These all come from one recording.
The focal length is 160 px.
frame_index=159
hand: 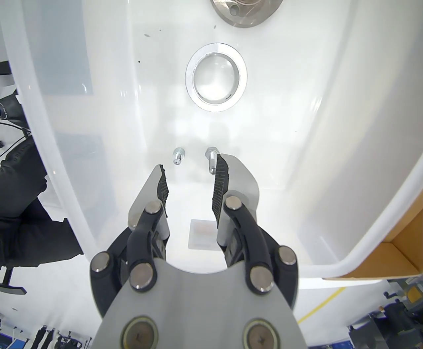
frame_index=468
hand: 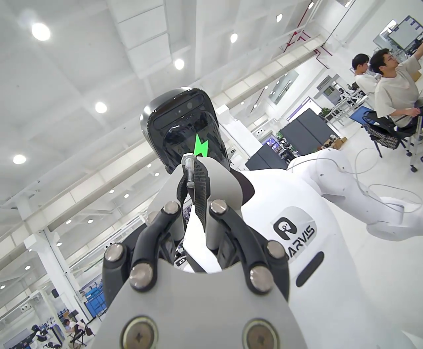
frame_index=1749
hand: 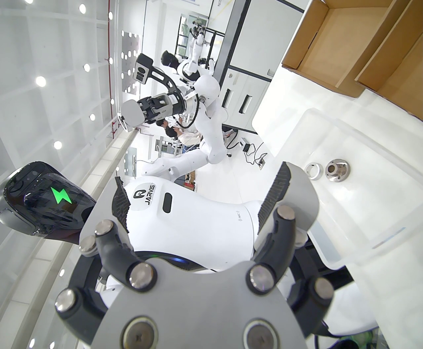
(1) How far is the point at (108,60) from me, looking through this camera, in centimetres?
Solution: 455.3 cm
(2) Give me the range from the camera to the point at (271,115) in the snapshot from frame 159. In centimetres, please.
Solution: 15.0 cm
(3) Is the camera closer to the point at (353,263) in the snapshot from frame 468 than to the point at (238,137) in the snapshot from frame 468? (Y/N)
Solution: Y
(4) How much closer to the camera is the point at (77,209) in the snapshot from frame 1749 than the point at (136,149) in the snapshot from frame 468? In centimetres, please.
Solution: 380.7 cm
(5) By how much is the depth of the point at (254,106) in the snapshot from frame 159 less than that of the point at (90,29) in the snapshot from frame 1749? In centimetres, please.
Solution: 342.6 cm
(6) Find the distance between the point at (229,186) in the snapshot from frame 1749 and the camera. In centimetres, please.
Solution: 284.5 cm
